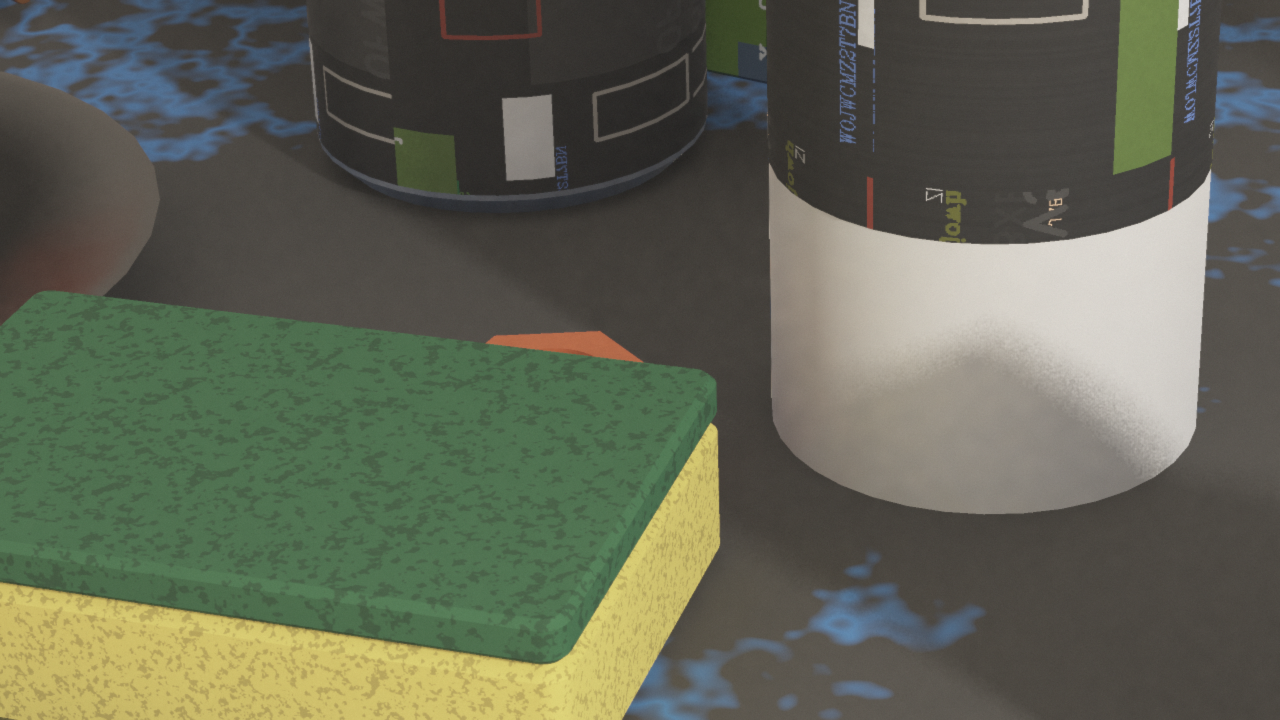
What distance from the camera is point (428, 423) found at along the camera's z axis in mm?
391

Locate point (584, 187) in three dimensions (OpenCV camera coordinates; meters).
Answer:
(-0.009, -0.028, 0.505)

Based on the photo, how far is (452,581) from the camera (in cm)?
35.7

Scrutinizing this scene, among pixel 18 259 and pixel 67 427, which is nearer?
pixel 67 427

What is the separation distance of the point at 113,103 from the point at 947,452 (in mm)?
201

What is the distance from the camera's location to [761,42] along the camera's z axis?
1.800 ft

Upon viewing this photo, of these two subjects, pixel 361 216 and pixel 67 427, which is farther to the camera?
pixel 361 216

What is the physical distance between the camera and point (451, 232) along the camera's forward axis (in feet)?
1.649

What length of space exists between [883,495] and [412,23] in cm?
12.0

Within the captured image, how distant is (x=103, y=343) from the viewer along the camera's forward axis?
0.413 meters

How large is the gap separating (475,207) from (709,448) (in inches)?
4.65

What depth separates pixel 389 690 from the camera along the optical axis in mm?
360

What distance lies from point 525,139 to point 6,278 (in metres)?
0.085

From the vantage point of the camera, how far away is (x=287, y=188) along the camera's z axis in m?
0.520

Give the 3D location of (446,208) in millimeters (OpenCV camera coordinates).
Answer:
(-31, -25, 509)

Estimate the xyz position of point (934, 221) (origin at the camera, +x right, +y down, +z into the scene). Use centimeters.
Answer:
(3.8, -1.8, 40.1)

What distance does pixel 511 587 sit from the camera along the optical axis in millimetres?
356

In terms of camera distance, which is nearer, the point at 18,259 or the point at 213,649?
the point at 213,649

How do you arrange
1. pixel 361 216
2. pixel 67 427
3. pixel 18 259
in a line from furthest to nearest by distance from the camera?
pixel 361 216, pixel 18 259, pixel 67 427

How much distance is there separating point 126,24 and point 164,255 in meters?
0.103

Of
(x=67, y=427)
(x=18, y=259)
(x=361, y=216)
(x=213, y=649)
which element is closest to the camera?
(x=213, y=649)

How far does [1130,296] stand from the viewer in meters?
0.410

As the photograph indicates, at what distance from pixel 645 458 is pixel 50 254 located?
0.429ft
